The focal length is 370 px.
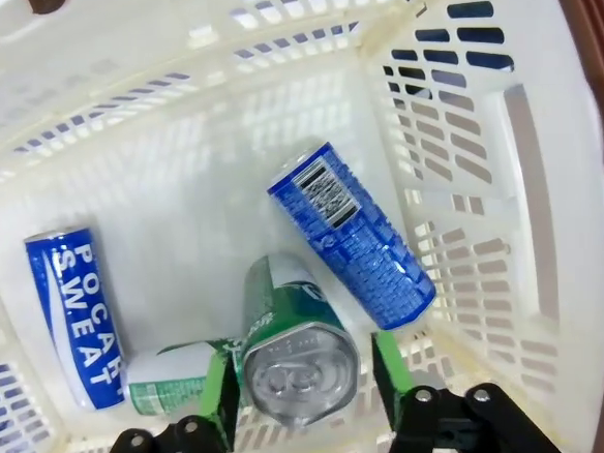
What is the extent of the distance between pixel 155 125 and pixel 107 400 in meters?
0.207

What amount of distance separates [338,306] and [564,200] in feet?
0.629

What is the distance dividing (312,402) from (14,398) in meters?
0.272

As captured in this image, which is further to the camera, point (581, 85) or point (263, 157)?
point (263, 157)

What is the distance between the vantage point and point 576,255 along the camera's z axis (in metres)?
0.113

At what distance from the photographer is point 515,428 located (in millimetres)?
77

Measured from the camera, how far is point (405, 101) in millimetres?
221

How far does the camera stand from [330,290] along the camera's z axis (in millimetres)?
276

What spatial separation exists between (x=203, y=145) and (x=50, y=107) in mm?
118

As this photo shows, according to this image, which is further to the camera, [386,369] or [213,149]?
[213,149]

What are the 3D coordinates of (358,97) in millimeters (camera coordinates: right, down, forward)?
(41, -95, 262)

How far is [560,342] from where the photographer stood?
0.132 m

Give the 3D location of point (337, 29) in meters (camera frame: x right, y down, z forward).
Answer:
(0.021, -0.116, 0.199)

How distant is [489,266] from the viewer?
185mm

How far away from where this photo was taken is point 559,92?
0.100 metres

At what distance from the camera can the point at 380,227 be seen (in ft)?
0.768

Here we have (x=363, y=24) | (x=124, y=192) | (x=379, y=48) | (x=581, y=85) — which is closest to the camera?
(x=581, y=85)

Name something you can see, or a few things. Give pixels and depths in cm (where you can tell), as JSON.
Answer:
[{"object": "Shopping basket", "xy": [459, 150], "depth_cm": 18.1}, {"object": "upright green can", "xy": [296, 346]}]
